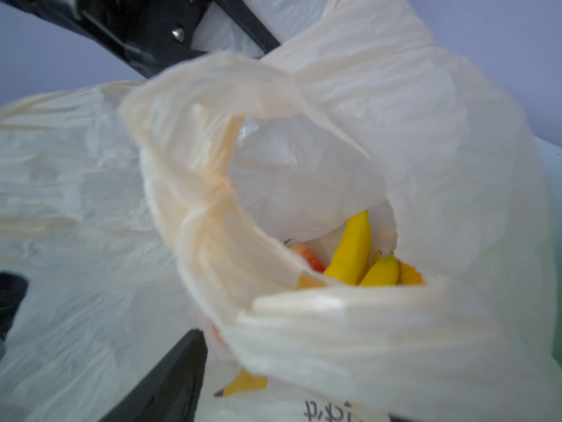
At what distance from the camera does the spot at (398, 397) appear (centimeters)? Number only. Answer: 6.6
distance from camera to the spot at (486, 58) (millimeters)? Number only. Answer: 405
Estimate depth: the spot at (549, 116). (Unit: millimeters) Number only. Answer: 362
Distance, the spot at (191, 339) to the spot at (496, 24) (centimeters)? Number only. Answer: 58.6
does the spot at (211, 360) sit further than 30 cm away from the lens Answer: nope
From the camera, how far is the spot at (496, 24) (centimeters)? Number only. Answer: 37.3
